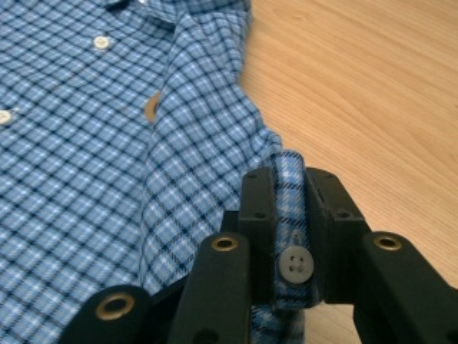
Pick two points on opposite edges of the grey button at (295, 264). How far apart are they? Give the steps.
Physical size ≈ 1.1 cm
Edge pixels: (295, 245), (295, 284)
Size in the image = 284 - 245 = 39 px
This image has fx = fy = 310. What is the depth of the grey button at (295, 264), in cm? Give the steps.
Depth = focal length × physical size / size in the image = 310 × 1.1 / 39 = 8.7 cm
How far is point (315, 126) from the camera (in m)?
0.22
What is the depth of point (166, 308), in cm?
6.6
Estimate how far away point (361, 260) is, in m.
0.07
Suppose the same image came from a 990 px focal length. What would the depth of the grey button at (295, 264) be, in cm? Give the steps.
Depth = focal length × physical size / size in the image = 990 × 1.1 / 39 = 27.9 cm
